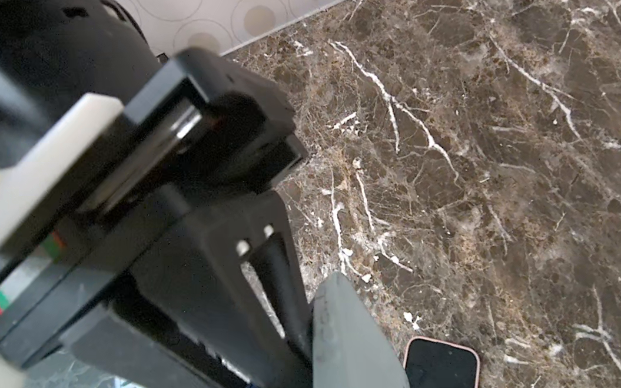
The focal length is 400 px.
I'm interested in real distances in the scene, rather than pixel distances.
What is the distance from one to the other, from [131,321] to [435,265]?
38.9 centimetres

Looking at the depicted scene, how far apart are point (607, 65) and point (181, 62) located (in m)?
0.600

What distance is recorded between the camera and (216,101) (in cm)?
9.7

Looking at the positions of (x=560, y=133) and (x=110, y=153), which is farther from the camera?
(x=560, y=133)

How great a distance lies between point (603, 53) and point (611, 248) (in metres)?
0.266

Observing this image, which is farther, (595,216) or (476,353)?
(595,216)

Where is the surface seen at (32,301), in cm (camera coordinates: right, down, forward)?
(-7.3, 2.7, 10.9)

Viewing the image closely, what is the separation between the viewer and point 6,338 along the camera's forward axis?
0.369 ft

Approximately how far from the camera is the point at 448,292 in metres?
0.425

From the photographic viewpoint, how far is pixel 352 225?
49.1cm

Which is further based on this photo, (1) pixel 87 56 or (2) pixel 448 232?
(2) pixel 448 232

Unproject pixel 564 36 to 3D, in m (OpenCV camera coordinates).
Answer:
(0.359, -0.207, 0.537)

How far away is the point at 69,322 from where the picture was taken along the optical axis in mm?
108

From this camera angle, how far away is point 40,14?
11.8cm

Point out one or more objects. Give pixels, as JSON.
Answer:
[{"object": "grey phone case", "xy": [351, 350]}]

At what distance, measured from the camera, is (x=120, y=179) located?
105 millimetres

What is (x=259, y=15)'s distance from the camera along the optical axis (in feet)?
2.392

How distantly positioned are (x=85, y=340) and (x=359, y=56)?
1.892ft
